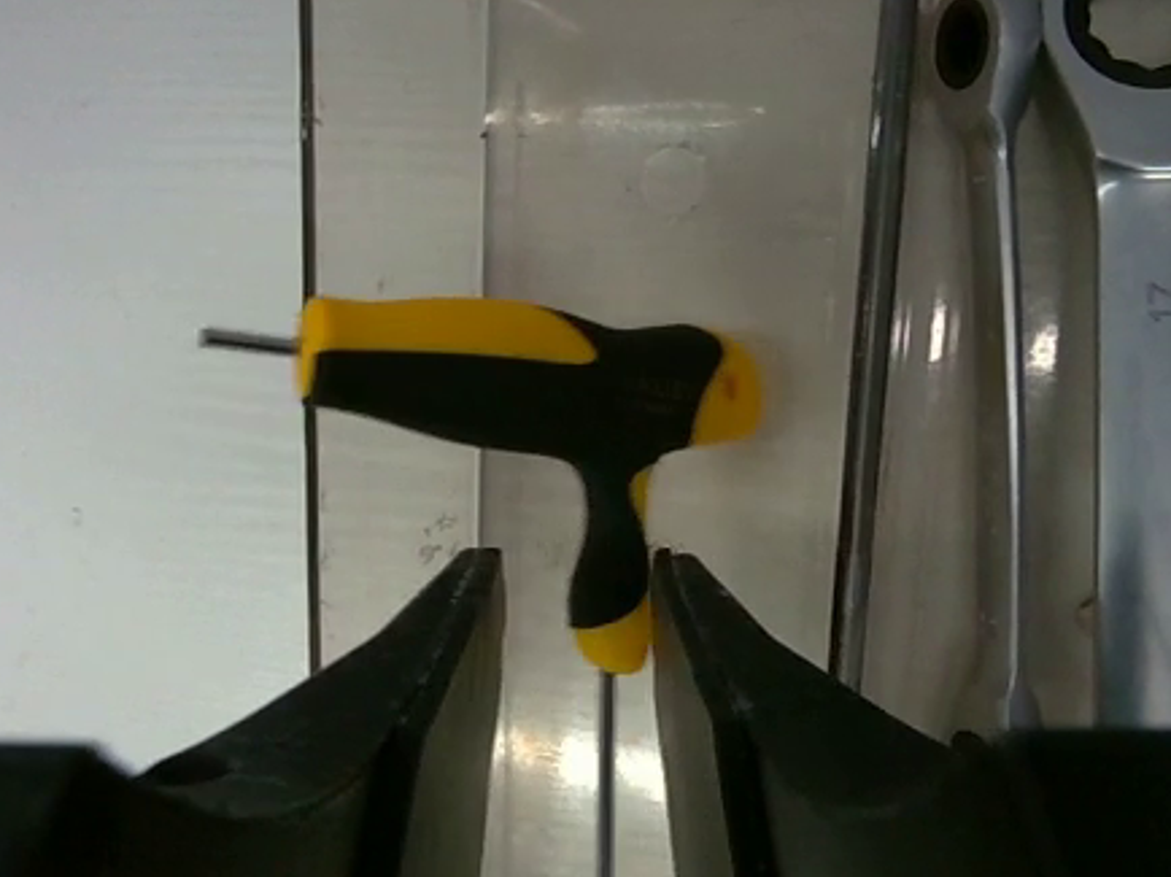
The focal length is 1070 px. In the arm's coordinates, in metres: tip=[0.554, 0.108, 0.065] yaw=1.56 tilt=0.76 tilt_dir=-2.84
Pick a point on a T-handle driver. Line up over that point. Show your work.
T-handle driver: pixel (532, 360)
Where the gripper would land: (573, 573)
Error right in the image ≈ -0.003 m
Error up in the image ≈ 0.030 m
Image right, in the arm's axes = (cos(yaw), sin(yaw)) = (cos(1.56), sin(1.56)) = (0.011, 1.000)
Image up, in the arm's axes = (-sin(yaw), cos(yaw)) = (-1.000, 0.011)
Move = error right × image right + error up × image up = -0.003 × (0.011, 1.000) + 0.030 × (-1.000, 0.011) = (-0.030, -0.003) m
New position = tip + move = (0.554, 0.108) + (-0.030, -0.003) = (0.524, 0.105) m
Distance to move = √((-0.030)² + (-0.003)²) = 0.030 m
Lined up before moving (within 0.02 m)? 0.030 ≥ 0.02, so no
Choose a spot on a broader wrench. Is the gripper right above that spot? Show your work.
Broader wrench: pixel (1164, 322)
Where the gripper would land: (573, 573)
Error right in the image ≈ 0.079 m
Error up in the image ≈ 0.034 m
Image right, in the arm's axes = (cos(yaw), sin(yaw)) = (cos(1.56), sin(1.56)) = (0.011, 1.000)
Image up, in the arm's axes = (-sin(yaw), cos(yaw)) = (-1.000, 0.011)
Move = error right × image right + error up × image up = 0.079 × (0.011, 1.000) + 0.034 × (-1.000, 0.011) = (-0.033, 0.079) m
New position = tip + move = (0.554, 0.108) + (-0.033, 0.079) = (0.521, 0.187) m
Distance to move = √((-0.033)² + 0.079²) = 0.086 m
Lined up (within 0.02 m)? 0.086 ≥ 0.02, so no
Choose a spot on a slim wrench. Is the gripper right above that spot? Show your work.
Slim wrench: pixel (986, 322)
Where the gripper would land: (573, 573)
Error right in the image ≈ 0.056 m
Error up in the image ≈ 0.033 m
Image right, in the arm's axes = (cos(yaw), sin(yaw)) = (cos(1.56), sin(1.56)) = (0.011, 1.000)
Image up, in the arm's axes = (-sin(yaw), cos(yaw)) = (-1.000, 0.011)
Move = error right × image right + error up × image up = 0.056 × (0.011, 1.000) + 0.033 × (-1.000, 0.011) = (-0.032, 0.056) m
New position = tip + move = (0.554, 0.108) + (-0.032, 0.056) = (0.522, 0.164) m
Distance to move = √((-0.032)² + 0.056²) = 0.064 m
Lined up (within 0.02 m)? 0.064 ≥ 0.02, so no
